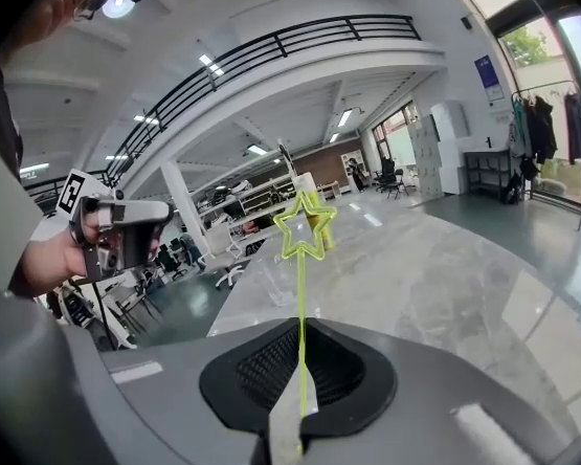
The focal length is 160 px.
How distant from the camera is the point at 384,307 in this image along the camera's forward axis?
0.701 ft

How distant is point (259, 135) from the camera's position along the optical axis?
358.5 centimetres

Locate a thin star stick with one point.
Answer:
[302, 291]

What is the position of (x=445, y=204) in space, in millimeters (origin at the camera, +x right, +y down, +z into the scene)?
(2698, -534, 2040)

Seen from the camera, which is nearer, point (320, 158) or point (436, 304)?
point (436, 304)

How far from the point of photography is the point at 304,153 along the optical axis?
17.538ft

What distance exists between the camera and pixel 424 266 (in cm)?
24.6

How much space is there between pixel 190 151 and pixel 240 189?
1814 mm

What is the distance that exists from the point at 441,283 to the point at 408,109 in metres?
5.33

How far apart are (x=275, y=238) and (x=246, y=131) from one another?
367.5 cm

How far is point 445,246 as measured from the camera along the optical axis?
26.1 centimetres

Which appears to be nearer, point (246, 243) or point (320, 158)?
point (246, 243)

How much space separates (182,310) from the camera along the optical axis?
2147 millimetres

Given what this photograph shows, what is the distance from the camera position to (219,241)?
96.02 inches

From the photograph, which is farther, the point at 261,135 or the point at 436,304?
the point at 261,135

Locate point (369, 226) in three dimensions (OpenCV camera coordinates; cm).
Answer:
(27.9, -2.3, 52.5)

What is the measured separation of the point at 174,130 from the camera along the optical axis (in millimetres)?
2146

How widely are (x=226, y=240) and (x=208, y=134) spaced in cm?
184.2
